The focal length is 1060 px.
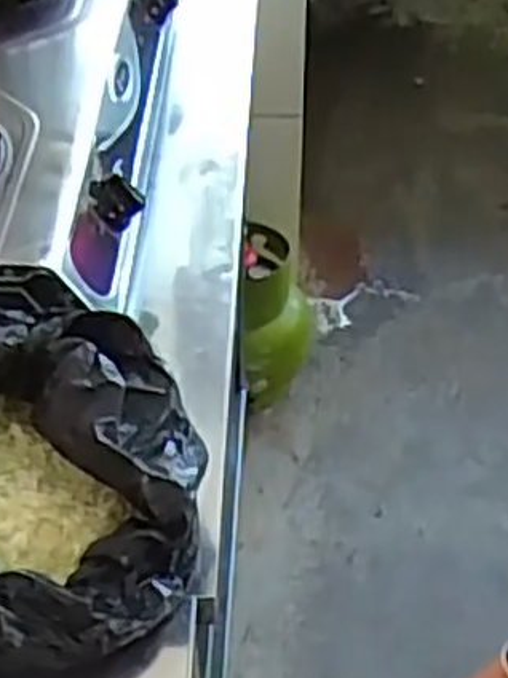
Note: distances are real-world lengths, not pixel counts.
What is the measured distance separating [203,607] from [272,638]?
2.906 ft

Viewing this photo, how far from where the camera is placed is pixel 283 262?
1.89m

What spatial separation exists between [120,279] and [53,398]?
0.30 meters

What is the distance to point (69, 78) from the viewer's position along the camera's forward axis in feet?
3.83

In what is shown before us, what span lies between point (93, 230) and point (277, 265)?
0.95 metres

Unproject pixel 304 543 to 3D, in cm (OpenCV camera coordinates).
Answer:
(8.4, 33.8, 173.0)

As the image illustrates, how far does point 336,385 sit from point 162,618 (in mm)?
1311

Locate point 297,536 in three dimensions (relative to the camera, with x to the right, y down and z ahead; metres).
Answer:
(0.074, 0.330, 1.746)

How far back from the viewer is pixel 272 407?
1933mm

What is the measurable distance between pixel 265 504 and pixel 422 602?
32.7 centimetres

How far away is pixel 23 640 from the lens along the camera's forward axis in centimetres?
65.4

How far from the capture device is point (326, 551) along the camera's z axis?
1.71 meters

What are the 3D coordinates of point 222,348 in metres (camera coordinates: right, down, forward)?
(-0.028, 0.011, 0.952)

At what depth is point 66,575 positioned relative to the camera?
0.70 m

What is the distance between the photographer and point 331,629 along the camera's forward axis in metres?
1.58

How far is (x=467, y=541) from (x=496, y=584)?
0.09m

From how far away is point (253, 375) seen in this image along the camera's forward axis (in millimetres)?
1861

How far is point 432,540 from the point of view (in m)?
1.72
